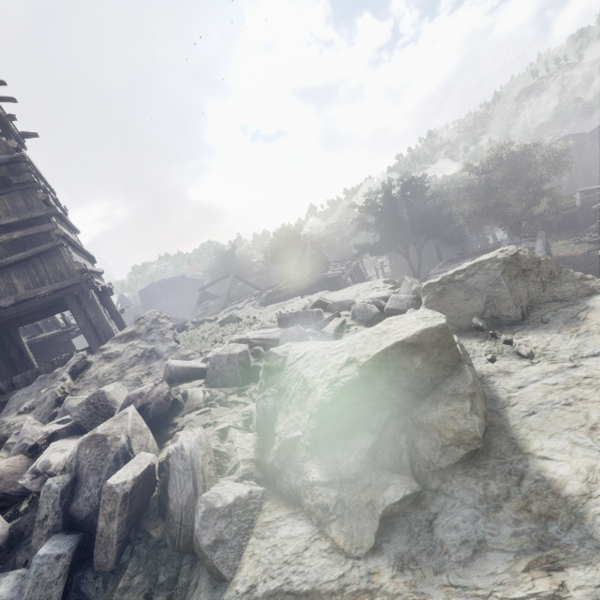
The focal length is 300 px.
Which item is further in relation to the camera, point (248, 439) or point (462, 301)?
point (462, 301)

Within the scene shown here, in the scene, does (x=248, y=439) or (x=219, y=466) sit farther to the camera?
(x=248, y=439)

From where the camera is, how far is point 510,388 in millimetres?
2016

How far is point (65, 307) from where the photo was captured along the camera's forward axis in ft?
33.5

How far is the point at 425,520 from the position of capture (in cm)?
133

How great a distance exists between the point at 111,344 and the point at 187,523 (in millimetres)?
5680

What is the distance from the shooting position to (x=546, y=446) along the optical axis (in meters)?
1.45

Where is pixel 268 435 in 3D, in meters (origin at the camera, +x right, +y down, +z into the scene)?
(-0.24, 1.05, 2.33)

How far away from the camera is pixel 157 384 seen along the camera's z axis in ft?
9.07

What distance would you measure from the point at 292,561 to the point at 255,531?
336 mm

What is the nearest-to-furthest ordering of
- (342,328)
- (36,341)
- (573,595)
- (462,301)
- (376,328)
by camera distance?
(573,595) → (376,328) → (462,301) → (342,328) → (36,341)

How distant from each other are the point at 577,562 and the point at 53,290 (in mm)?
9943

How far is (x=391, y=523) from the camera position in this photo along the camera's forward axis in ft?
4.49

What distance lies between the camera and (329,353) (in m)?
2.12

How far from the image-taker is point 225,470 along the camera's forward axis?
212 centimetres

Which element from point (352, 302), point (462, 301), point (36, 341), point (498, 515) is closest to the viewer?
point (498, 515)

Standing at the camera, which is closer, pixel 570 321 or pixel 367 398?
pixel 367 398

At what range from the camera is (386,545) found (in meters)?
1.28

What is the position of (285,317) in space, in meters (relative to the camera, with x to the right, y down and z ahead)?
(-0.23, 0.27, 4.72)

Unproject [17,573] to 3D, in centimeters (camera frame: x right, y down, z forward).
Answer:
(-162, 157, 172)

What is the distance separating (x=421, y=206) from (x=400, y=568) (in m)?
37.1

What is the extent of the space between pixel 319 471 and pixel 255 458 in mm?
721

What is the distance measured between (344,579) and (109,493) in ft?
4.28
